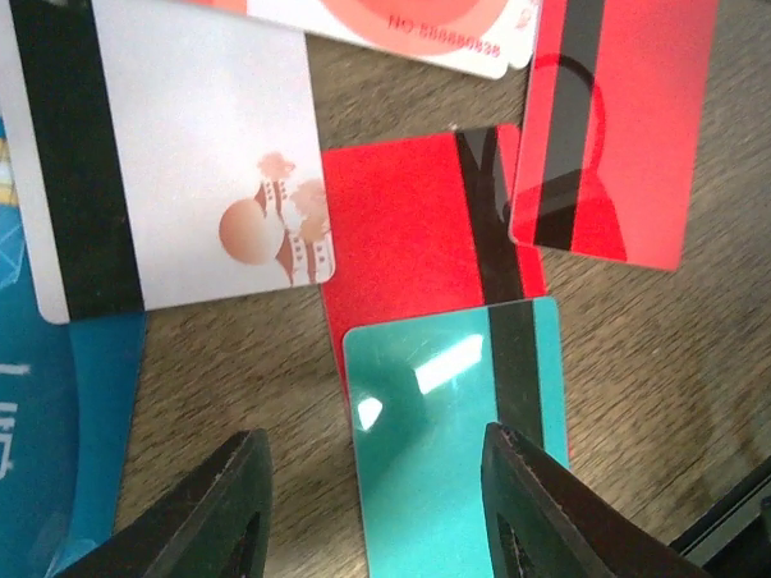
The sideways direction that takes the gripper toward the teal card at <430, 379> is right.
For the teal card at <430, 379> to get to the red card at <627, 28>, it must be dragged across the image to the right.
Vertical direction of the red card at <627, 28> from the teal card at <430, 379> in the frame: up
